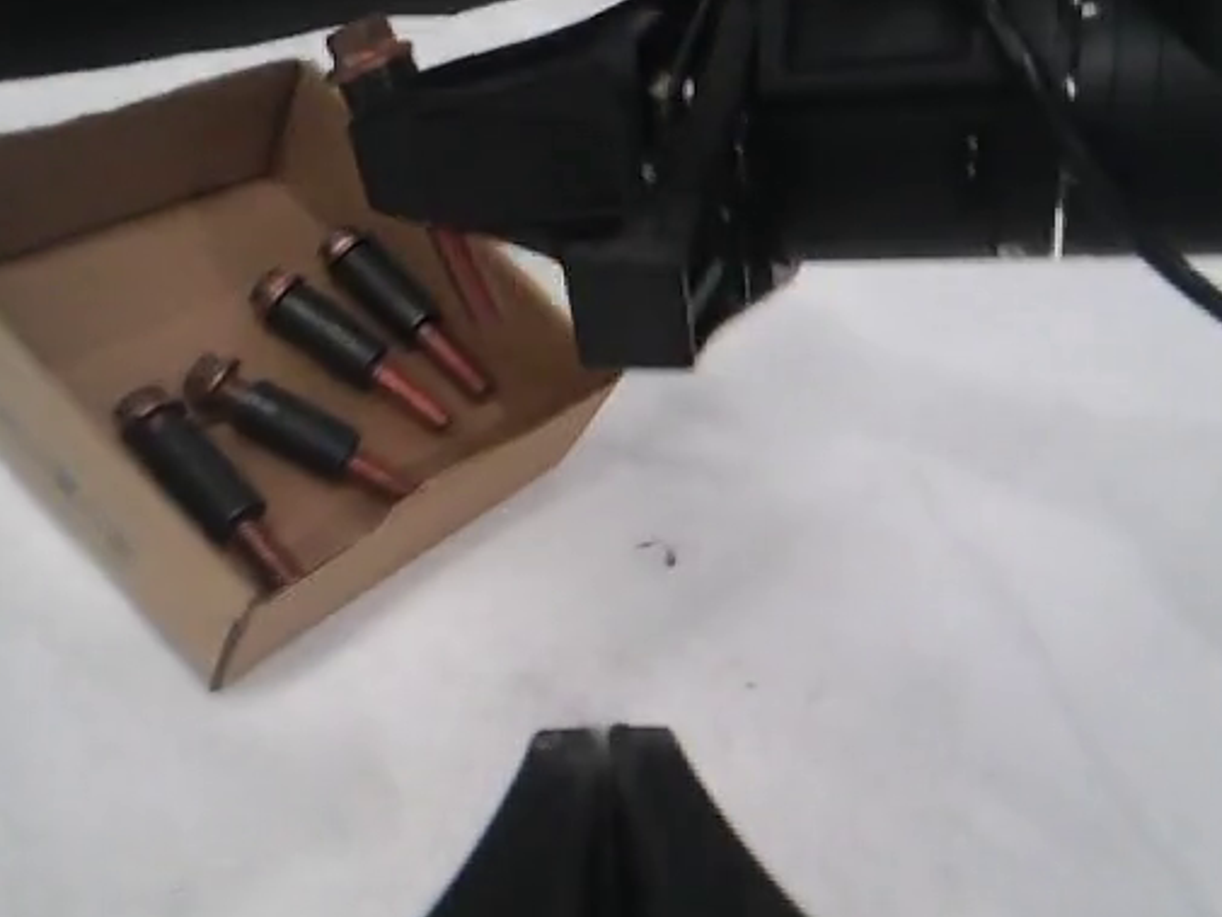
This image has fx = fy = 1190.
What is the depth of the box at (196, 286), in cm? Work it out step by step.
True size ≈ 15.4 cm
Edge pixels: (58, 126), (425, 551)
Size in pixels = √((425 - 58)² + (551 - 126)²) = 562 px
Distance from the camera = focal length · true size / size in pixels = 1190 · 15.4 / 562 = 32.6 cm
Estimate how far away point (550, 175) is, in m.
0.219
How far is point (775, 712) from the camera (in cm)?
37.7
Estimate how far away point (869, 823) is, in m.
0.369
